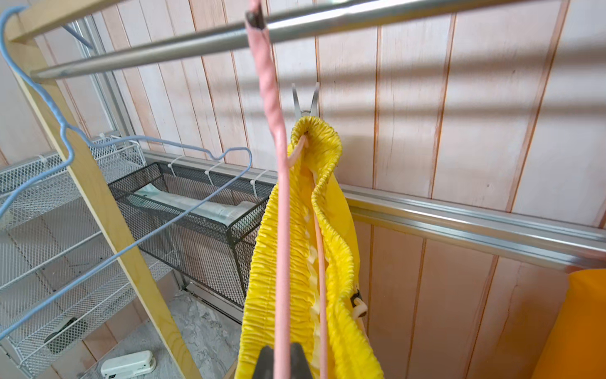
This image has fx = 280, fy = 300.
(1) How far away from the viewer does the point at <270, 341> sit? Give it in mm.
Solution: ~116 mm
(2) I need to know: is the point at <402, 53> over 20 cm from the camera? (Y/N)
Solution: Y
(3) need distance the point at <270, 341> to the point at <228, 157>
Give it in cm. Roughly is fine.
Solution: ~42 cm
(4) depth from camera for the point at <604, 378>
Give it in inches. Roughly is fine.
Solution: ~9 in
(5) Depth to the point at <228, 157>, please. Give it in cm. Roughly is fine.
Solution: ~50 cm
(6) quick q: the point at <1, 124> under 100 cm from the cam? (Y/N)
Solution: Y
